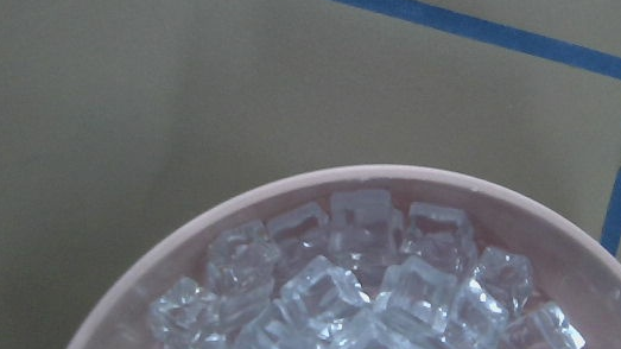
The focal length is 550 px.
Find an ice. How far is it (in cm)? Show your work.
Pixel: (438, 234)
Edges: (407, 230), (475, 246)
Size in the image = sqrt((475 - 407)**2 + (246 - 230)**2) = 70 px
True size ~ 2.7 cm
Distance = focal length * true size / size in the image = 550 * 2.7 / 70 = 21.2 cm
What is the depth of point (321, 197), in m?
0.21
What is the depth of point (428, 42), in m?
0.25
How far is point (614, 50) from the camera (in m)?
0.26
